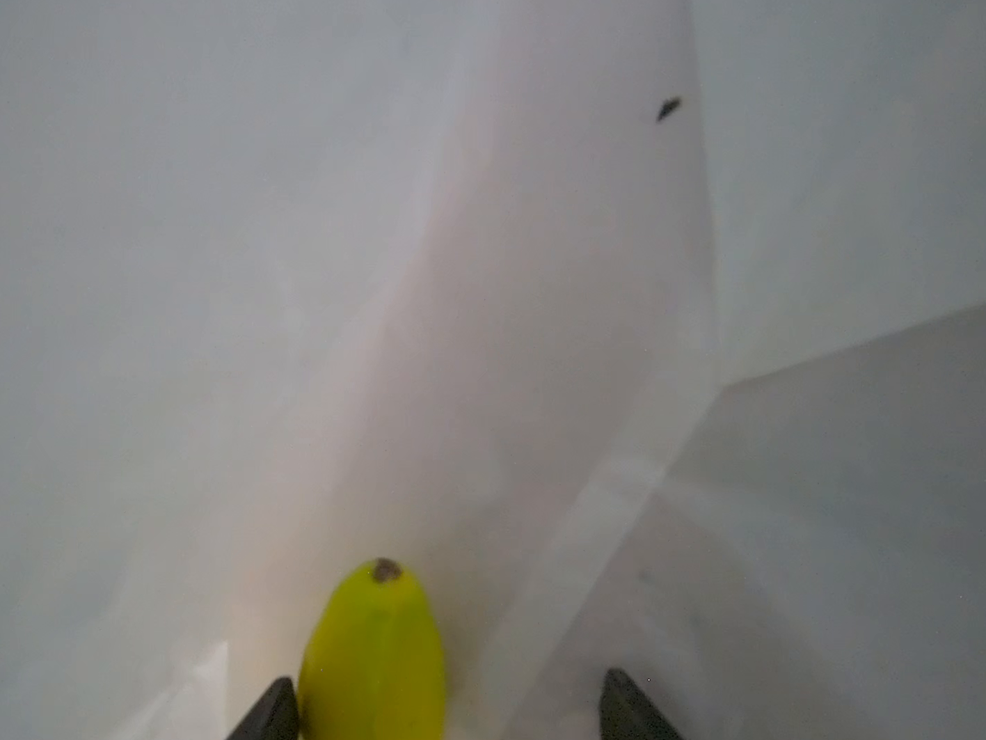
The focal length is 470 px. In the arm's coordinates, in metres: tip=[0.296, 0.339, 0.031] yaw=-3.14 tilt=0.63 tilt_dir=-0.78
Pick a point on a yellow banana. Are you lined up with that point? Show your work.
Yellow banana: at (375, 680)
Going straight down, the gripper lands at: (438, 695)
Gap right in the image ≈ -0.007 m
Gap up in the image ≈ 0.006 m
Image right, in the arm's axes = (cos(yaw), sin(yaw)) = (cos(-3.14), sin(-3.14)) = (-1.000, -0.002)
Image up, in the arm's axes = (-sin(yaw), cos(yaw)) = (0.002, -1.000)
Move = gap right · image right + gap up · image up = -0.007 · (-1.000, -0.002) + 0.006 · (0.002, -1.000) = (0.007, -0.006) m
Target = tip + move = (0.296, 0.339) + (0.007, -0.006) = (0.303, 0.333) m
Length of the move = √(0.007² + (-0.006)²) = 0.009 m
Lined up (within 0.02 m)? 0.009 < 0.02, so yes
